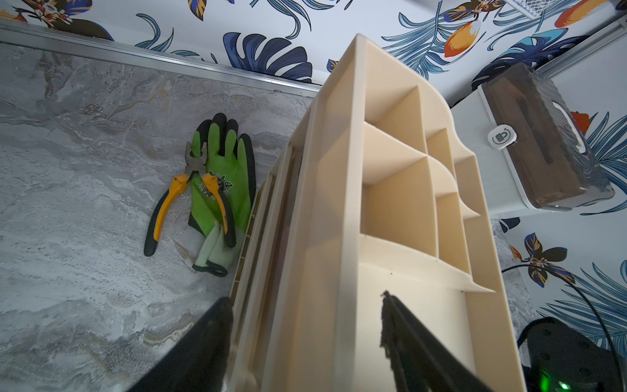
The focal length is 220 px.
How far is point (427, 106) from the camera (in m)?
0.179
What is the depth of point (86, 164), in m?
0.286
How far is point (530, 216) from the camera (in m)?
0.645
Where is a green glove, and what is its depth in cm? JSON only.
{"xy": [229, 151], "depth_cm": 35.8}
